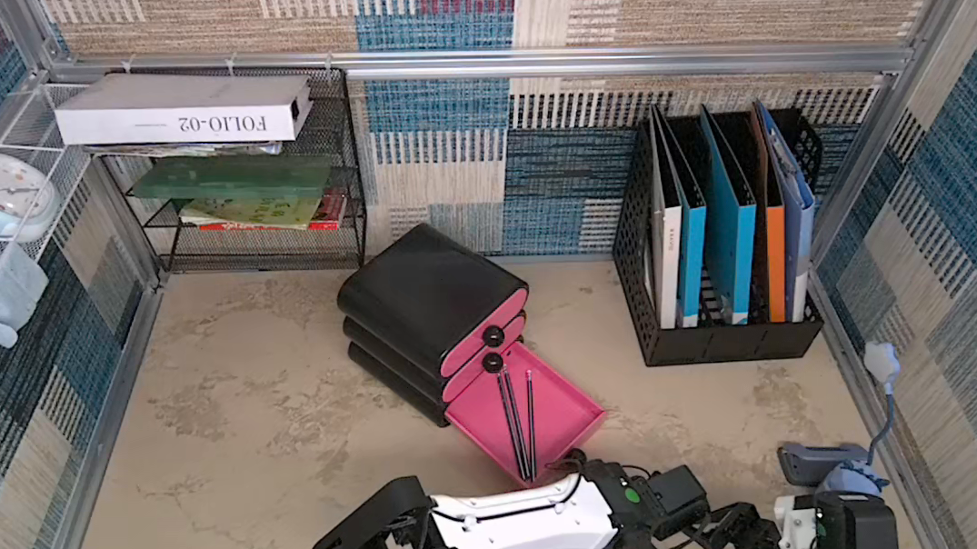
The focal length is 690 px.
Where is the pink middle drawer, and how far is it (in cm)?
(470, 370), 94.8 cm
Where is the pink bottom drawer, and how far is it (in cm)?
(564, 412), 101.9 cm
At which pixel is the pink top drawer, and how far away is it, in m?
(493, 324), 0.924 m
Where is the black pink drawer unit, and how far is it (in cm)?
(451, 345), 88.5 cm
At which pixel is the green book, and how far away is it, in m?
(179, 181), 1.000 m
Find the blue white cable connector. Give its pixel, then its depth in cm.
(882, 360), 79.9 cm
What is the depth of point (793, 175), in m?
0.912
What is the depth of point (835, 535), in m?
0.621
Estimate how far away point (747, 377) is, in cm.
106.5
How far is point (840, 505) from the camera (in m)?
0.617
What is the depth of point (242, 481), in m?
0.972
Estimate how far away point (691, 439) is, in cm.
100.7
